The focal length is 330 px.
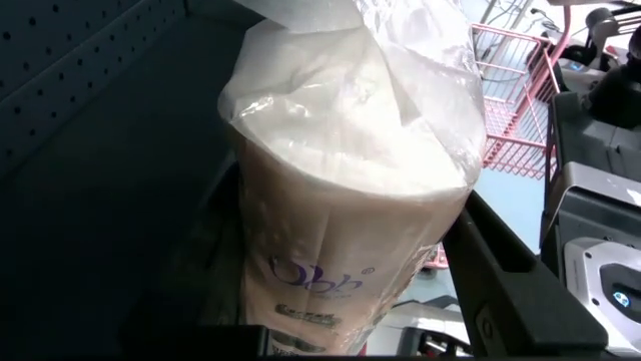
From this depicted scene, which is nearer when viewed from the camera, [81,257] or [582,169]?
[81,257]

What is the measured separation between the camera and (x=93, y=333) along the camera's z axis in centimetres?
20.8

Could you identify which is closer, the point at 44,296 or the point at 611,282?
the point at 44,296

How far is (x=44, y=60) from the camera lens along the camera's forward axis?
0.27 meters

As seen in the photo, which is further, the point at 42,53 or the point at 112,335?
the point at 42,53

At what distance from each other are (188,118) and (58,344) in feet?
0.69

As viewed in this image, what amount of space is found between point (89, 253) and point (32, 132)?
5.18 inches

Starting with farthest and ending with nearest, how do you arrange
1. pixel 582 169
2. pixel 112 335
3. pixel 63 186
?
pixel 582 169
pixel 63 186
pixel 112 335

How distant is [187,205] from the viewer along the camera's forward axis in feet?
0.90

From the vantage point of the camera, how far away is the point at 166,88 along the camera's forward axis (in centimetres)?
34.7

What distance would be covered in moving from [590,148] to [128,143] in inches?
23.93

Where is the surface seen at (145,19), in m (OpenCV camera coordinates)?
(-0.202, -0.191, 0.370)

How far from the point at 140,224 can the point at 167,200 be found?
0.093 feet

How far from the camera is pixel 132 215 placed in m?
0.26

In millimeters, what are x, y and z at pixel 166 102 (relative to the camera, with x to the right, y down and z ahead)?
(-160, -86, 335)

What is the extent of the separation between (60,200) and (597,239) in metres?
0.56

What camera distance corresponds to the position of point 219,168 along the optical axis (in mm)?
295

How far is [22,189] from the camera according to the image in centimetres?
26.0

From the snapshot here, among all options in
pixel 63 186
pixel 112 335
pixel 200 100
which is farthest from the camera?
pixel 200 100

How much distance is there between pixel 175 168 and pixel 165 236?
0.07 m

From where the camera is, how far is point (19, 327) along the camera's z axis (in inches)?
8.01

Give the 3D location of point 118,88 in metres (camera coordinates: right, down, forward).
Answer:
(-0.214, -0.103, 0.341)

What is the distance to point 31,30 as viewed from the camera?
0.26m
